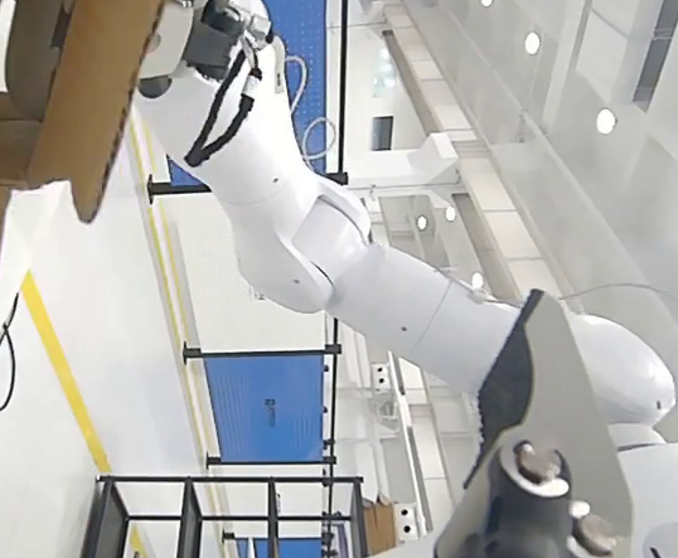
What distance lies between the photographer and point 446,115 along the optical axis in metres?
6.807

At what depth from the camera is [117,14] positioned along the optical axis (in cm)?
9.7

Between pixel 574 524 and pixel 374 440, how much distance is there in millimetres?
5859

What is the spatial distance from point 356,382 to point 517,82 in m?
3.317

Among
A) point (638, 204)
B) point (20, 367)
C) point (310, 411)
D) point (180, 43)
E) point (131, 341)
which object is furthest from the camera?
point (638, 204)

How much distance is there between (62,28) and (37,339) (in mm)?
2069

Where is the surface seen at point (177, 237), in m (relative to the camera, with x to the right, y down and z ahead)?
(-1.014, -0.263, 3.726)

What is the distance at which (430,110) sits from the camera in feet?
22.280

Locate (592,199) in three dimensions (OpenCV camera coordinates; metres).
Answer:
(2.116, -0.673, 5.554)

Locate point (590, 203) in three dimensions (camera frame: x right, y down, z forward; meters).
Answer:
(2.066, -0.633, 5.477)

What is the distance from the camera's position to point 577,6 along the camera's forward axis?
5.385 meters

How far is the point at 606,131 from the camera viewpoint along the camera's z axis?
210.22 inches

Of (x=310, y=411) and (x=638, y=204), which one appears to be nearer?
(x=310, y=411)

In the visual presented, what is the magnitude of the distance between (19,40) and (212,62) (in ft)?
0.219

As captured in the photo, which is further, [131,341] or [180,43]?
[131,341]

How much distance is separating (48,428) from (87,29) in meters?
2.177

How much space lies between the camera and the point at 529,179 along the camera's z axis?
6103 mm

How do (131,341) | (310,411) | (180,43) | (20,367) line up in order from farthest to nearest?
1. (310,411)
2. (131,341)
3. (20,367)
4. (180,43)

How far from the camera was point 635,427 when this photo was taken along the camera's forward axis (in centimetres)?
52.3

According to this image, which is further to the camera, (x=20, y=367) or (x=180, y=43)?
(x=20, y=367)

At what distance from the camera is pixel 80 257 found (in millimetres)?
2429

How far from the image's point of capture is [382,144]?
22.485 ft

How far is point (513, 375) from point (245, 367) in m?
4.015
